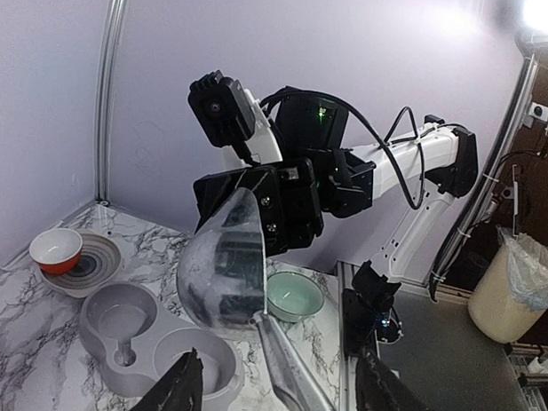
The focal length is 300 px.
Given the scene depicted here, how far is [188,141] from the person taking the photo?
0.73 m

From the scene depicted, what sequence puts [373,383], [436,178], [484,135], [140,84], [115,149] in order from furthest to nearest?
[115,149], [140,84], [484,135], [436,178], [373,383]

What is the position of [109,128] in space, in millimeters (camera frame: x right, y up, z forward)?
(-464, 220, 743)

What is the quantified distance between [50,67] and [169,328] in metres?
0.59

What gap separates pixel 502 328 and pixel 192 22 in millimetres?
1081

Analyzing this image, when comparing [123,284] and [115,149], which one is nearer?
[123,284]

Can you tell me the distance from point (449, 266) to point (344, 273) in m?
0.31

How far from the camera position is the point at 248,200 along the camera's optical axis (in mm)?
155

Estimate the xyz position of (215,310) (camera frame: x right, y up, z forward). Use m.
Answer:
(-0.023, -0.041, 0.111)

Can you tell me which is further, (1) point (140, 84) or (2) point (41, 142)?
(1) point (140, 84)

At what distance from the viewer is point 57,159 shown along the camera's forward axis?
59.8 cm

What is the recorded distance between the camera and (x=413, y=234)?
48.7cm

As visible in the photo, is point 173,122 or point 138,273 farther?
point 173,122

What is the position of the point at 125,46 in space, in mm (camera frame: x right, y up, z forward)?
(-388, 418, 646)

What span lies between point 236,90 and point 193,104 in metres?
0.03

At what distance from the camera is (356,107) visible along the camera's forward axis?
626 mm

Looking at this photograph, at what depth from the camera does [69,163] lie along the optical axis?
649mm

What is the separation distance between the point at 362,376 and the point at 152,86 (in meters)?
0.78

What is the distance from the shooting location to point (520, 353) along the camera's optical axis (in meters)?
0.56

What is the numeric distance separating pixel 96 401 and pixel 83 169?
61.4cm

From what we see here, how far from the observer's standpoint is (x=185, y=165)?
2.482 ft

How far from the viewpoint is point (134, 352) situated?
1.211 feet

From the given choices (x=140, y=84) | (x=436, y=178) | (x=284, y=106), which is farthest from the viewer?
(x=140, y=84)
